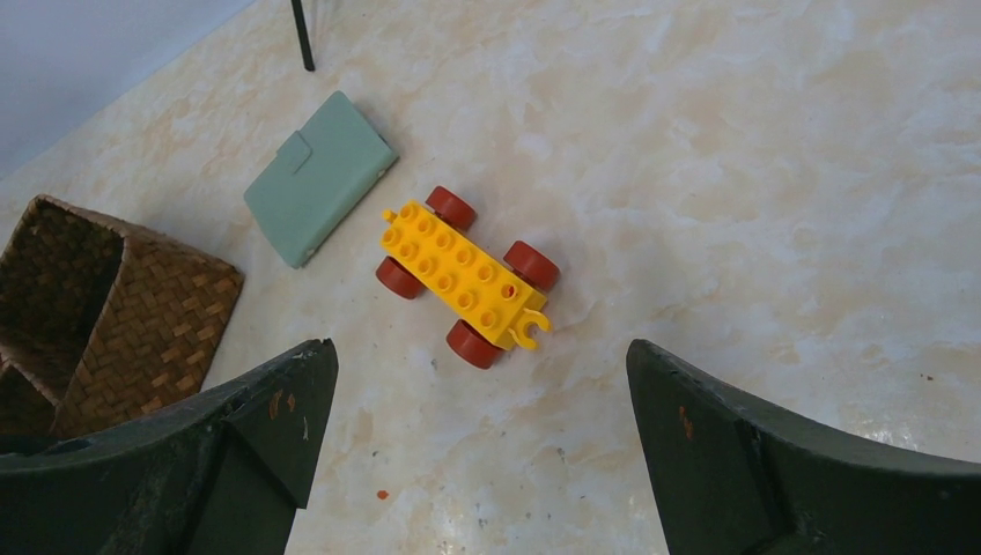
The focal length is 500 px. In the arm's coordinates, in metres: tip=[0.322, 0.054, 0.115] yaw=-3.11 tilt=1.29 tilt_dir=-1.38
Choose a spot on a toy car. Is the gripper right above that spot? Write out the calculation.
Toy car: pixel (469, 275)
Where the gripper would land: (584, 396)
Error right in the image ≈ -0.044 m
Error up in the image ≈ 0.057 m
Image right, in the arm's axes = (cos(yaw), sin(yaw)) = (cos(-3.11), sin(-3.11)) = (-1.000, -0.032)
Image up, in the arm's axes = (-sin(yaw), cos(yaw)) = (0.032, -1.000)
Move = error right × image right + error up × image up = -0.044 × (-1.000, -0.032) + 0.057 × (0.032, -1.000) = (0.046, -0.056) m
New position = tip + move = (0.322, 0.054) + (0.046, -0.056) = (0.368, -0.002) m
Distance to move = √(0.046² + (-0.056)²) = 0.072 m
Lined up (within 0.02 m)? 0.072 ≥ 0.02, so no
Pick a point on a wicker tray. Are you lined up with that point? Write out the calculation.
Wicker tray: pixel (149, 301)
Where the gripper would land: (584, 396)
Error right in the image ≈ -0.258 m
Error up in the image ≈ 0.068 m
Image right, in the arm's axes = (cos(yaw), sin(yaw)) = (cos(-3.11), sin(-3.11)) = (-1.000, -0.032)
Image up, in the arm's axes = (-sin(yaw), cos(yaw)) = (0.032, -1.000)
Move = error right × image right + error up × image up = -0.258 × (-1.000, -0.032) + 0.068 × (0.032, -1.000) = (0.260, -0.060) m
New position = tip + move = (0.322, 0.054) + (0.260, -0.060) = (0.582, -0.006) m
Distance to move = √(0.260² + (-0.060)²) = 0.267 m
Lined up (within 0.02 m)? 0.267 ≥ 0.02, so no
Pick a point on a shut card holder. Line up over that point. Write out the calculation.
Shut card holder: pixel (318, 175)
Where the gripper would land: (584, 396)
Error right in the image ≈ -0.163 m
Error up in the image ≈ 0.153 m
Image right, in the arm's axes = (cos(yaw), sin(yaw)) = (cos(-3.11), sin(-3.11)) = (-1.000, -0.032)
Image up, in the arm's axes = (-sin(yaw), cos(yaw)) = (0.032, -1.000)
Move = error right × image right + error up × image up = -0.163 × (-1.000, -0.032) + 0.153 × (0.032, -1.000) = (0.168, -0.148) m
New position = tip + move = (0.322, 0.054) + (0.168, -0.148) = (0.490, -0.094) m
Distance to move = √(0.168² + (-0.148)²) = 0.224 m
Already lined up (within 0.02 m)? 0.224 ≥ 0.02, so no
